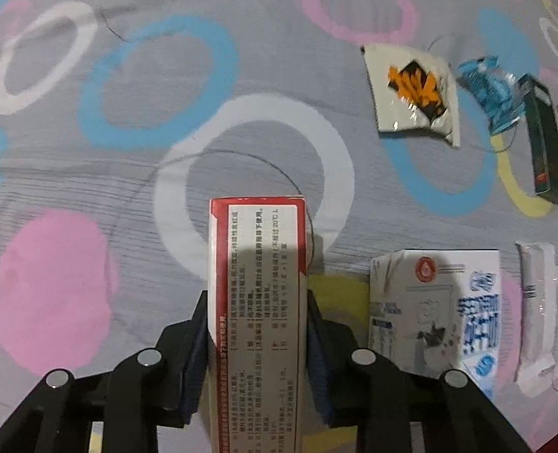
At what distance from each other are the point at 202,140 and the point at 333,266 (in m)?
0.101

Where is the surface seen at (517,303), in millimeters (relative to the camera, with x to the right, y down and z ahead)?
(181, 58, 178)

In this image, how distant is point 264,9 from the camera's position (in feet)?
0.611

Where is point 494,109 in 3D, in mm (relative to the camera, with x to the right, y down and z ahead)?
(167, -88, 183)

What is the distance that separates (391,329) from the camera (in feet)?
0.434

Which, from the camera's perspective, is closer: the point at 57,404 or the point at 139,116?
the point at 57,404

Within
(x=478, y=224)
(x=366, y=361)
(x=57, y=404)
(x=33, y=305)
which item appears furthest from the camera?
(x=478, y=224)

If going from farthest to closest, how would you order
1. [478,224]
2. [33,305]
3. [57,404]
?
[478,224] > [33,305] > [57,404]

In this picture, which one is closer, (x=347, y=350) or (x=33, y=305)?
(x=347, y=350)

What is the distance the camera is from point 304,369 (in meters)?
0.094

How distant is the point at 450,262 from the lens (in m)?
0.131

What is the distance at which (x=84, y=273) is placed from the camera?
15.0 centimetres

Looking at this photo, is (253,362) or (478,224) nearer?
(253,362)

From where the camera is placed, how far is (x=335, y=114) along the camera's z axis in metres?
0.179

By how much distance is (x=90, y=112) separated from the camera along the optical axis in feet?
0.534

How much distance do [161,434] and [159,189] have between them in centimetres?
14.3

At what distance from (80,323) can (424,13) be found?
35.1cm

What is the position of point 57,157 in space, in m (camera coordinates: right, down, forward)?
(-0.139, -0.044, 0.157)

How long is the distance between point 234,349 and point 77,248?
12.0 cm

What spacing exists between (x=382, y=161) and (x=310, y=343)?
12.5cm

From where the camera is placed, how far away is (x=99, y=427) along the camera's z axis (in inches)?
5.36

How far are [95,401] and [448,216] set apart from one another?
202mm

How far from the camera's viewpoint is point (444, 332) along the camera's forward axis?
12.5 centimetres
